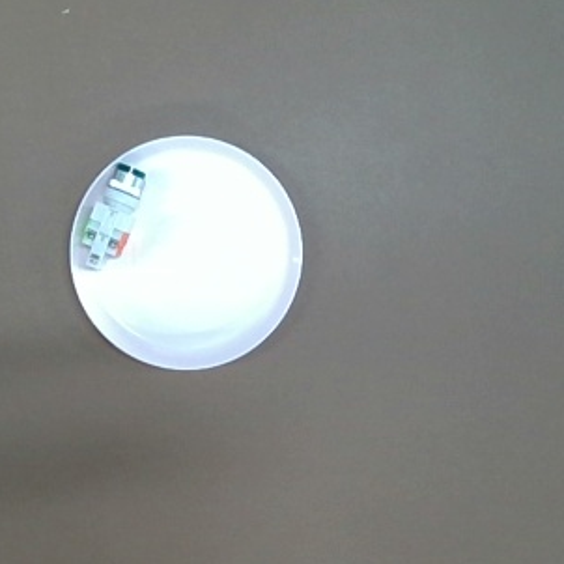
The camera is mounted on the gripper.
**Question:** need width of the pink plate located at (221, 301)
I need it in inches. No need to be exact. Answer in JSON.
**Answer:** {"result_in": 7}

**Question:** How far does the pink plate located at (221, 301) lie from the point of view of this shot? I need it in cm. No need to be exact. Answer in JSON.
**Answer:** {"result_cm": 59}

